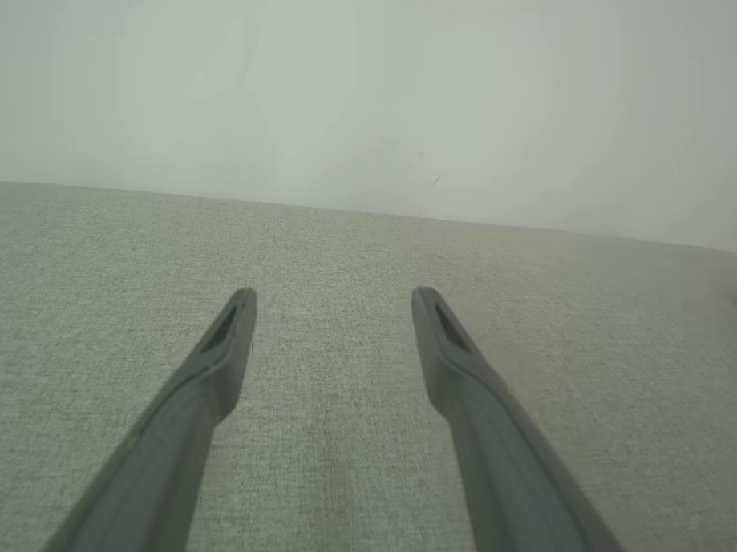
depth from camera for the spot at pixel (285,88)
18.8 inches

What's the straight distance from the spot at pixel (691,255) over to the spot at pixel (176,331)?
22.9 inches

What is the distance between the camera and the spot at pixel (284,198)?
21.6 inches

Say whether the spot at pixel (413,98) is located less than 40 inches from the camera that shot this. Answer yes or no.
yes

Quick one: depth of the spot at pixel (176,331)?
7.9 inches

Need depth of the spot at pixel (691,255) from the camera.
19.6 inches

